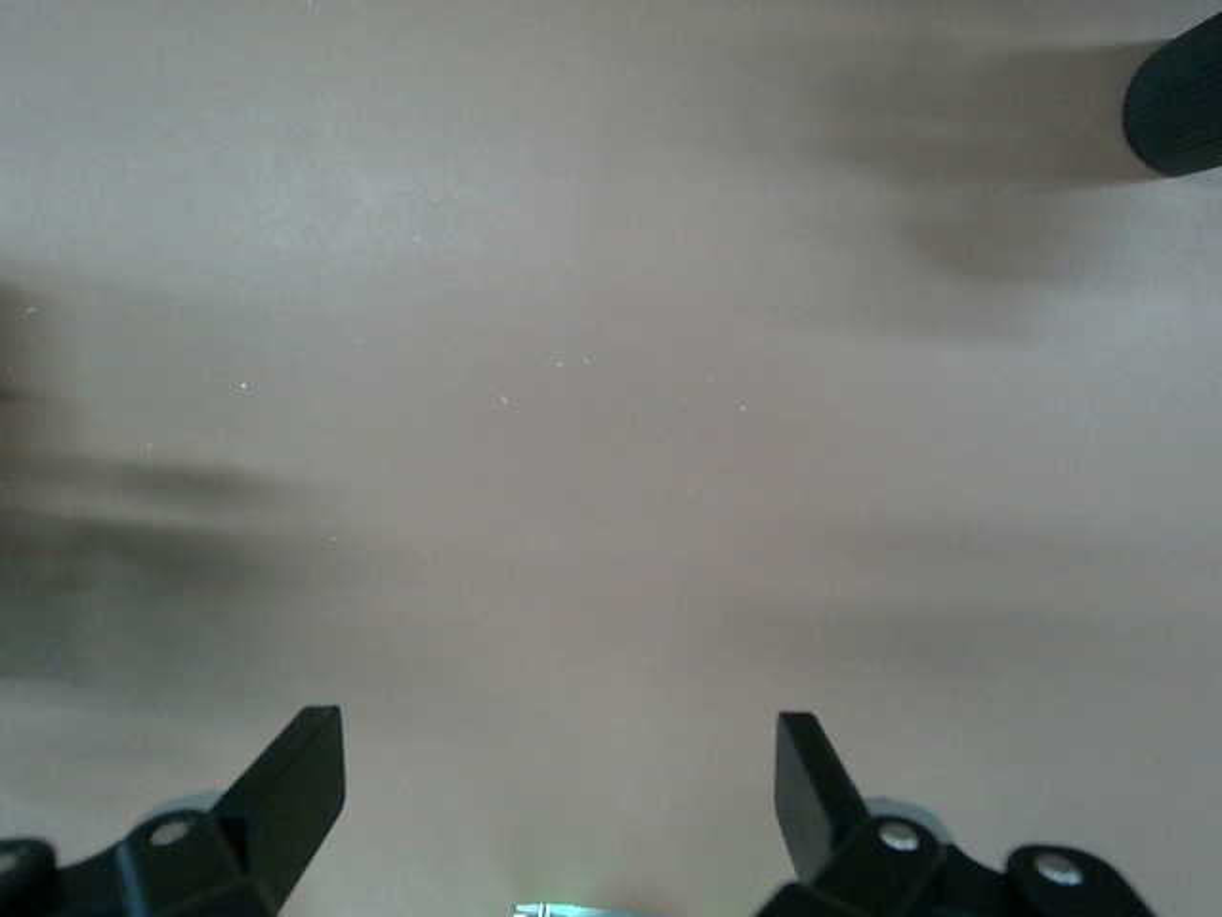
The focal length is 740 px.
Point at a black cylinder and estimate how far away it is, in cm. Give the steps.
Position in the image: (1175, 98)
Edge pixels: (1171, 41), (1171, 176)
Size in the image = 176 - 41 = 135 px
True size ≈ 8.8 cm
Depth = focal length × true size / size in the image = 740 × 8.8 / 135 = 48.2 cm
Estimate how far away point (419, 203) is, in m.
0.580
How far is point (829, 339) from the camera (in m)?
0.581
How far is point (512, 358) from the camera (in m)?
0.599
